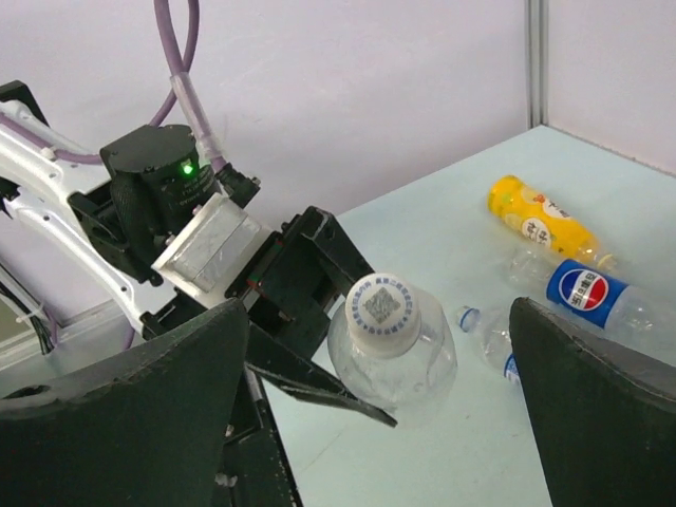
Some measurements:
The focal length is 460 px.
end effector to the white cap at (382, 311) axial: 0.013 m
sideways offset of the white cap at (382, 311) from fingertips: 0.002 m right
